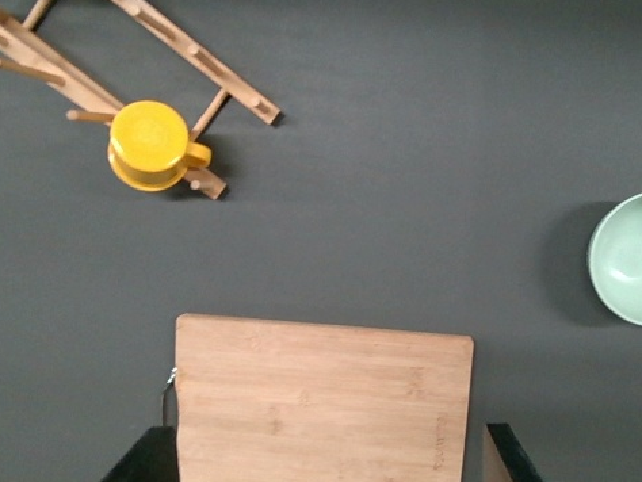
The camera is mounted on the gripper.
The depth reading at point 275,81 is 58.3 centimeters.
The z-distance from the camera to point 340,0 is 56.8 centimeters.
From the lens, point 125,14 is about 60.3 centimeters away.
